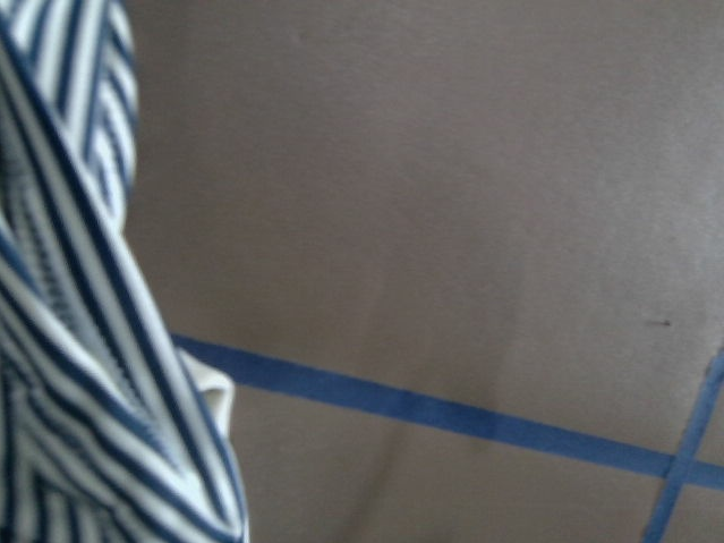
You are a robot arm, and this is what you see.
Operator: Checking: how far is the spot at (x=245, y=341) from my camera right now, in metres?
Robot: I'd estimate 0.149 m.
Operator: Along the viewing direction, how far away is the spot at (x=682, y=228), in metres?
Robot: Looks like 0.192 m.
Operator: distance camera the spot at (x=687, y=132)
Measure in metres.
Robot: About 0.186 m from the camera.
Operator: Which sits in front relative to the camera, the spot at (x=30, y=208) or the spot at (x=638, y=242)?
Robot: The spot at (x=30, y=208) is the nearer one.
